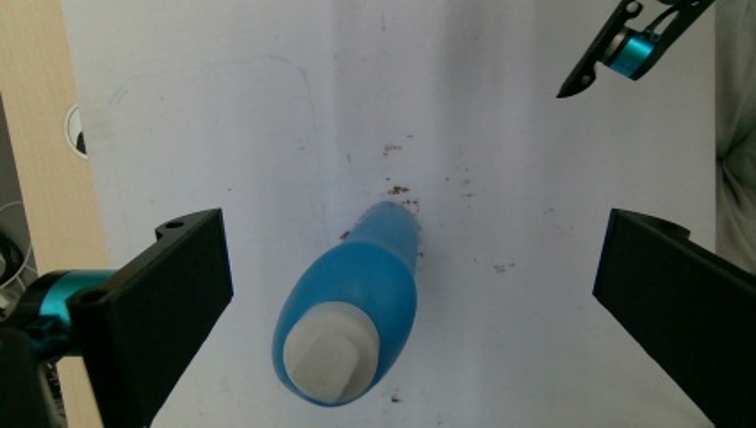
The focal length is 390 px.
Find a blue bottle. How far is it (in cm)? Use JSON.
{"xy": [348, 312], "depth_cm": 13.5}
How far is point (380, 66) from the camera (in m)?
0.30
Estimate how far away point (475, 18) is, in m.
0.29
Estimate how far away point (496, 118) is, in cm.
29.8
